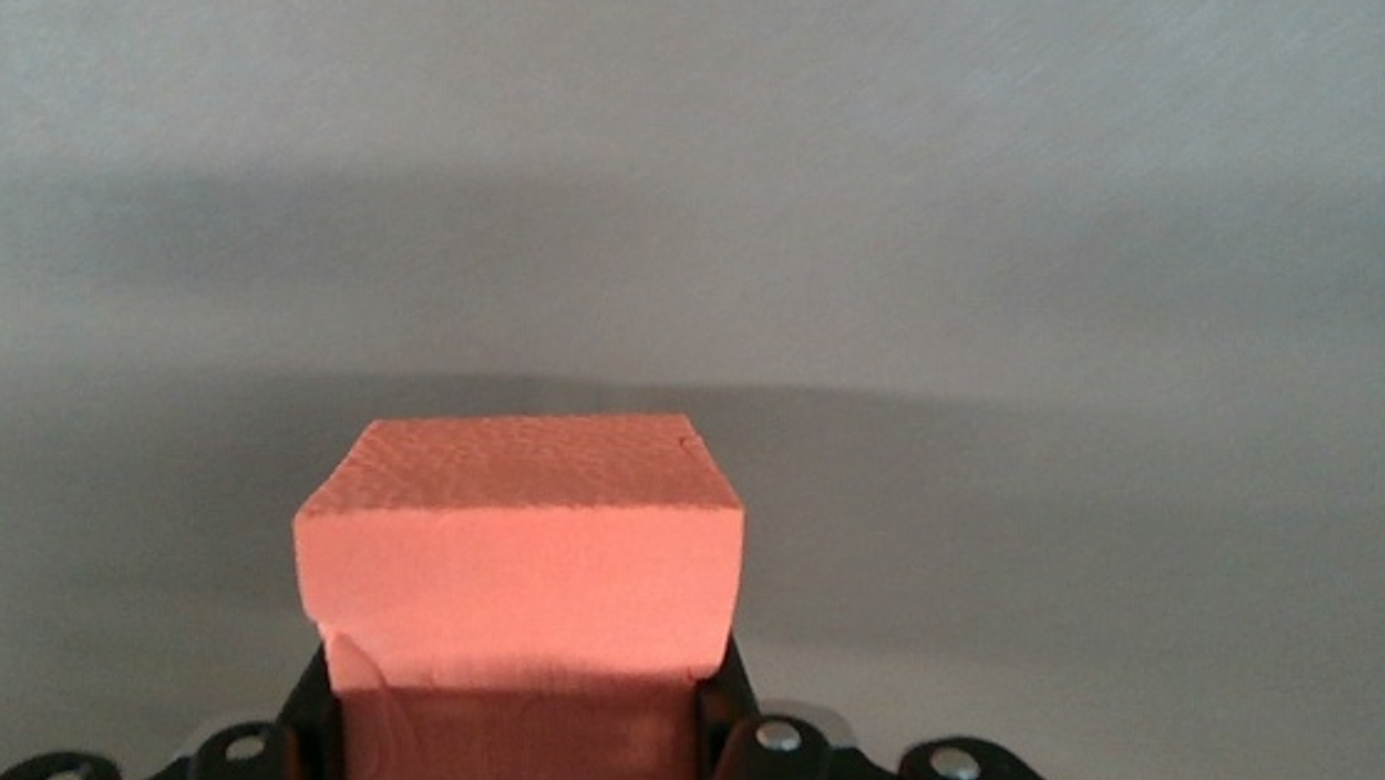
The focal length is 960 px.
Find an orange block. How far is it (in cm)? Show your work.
Position in the image: (522, 582)
Edges: (328, 653), (721, 653)
Size in the image = 721 − 328 = 393 px
Actual size ≈ 5.2 cm
Distance from the camera = focal length × actual size ÷ size in the image = 960 × 5.2 ÷ 393 = 12.7 cm
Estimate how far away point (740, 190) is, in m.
0.21
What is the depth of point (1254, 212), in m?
0.20
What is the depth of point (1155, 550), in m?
0.21
